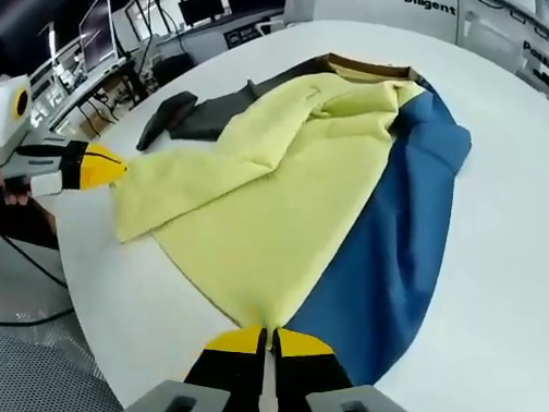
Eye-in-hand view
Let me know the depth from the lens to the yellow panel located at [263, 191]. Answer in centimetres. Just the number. 18.7
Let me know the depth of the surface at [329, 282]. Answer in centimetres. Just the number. 13.6
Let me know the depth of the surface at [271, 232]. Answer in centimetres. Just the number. 16.2
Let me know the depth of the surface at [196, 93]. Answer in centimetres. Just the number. 38.8
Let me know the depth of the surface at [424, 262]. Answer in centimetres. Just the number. 12.7
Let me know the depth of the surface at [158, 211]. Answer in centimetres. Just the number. 19.5
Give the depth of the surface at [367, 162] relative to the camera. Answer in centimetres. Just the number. 18.1
